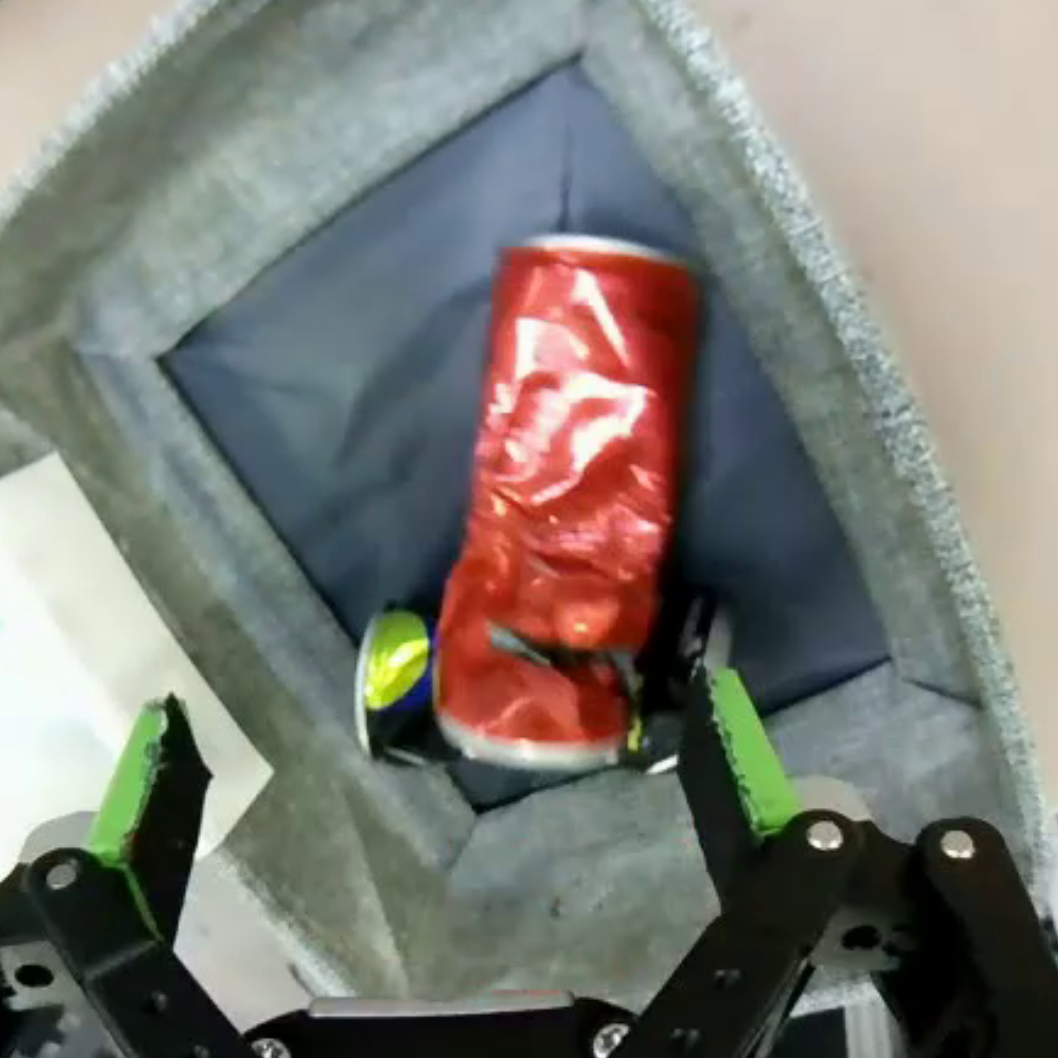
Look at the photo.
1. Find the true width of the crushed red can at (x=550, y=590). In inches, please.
Somewhere near 1.8 inches.
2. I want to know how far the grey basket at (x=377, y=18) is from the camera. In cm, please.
19.6 centimetres.
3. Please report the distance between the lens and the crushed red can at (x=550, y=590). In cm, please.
I'd estimate 20.1 centimetres.
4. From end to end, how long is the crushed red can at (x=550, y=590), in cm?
Around 12.5 centimetres long.
